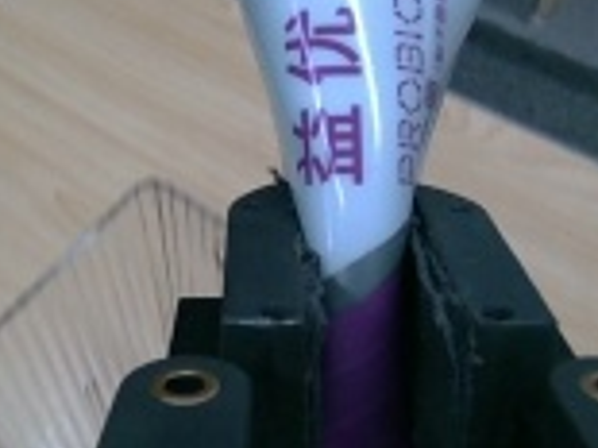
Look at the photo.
- closest between the spot at 341,125 and the spot at 171,446: the spot at 171,446
- the spot at 52,218 observed depth: 401 millimetres
- the spot at 264,353 distance from viewpoint: 76 millimetres
- measured depth of the spot at 545,113: 1362 millimetres
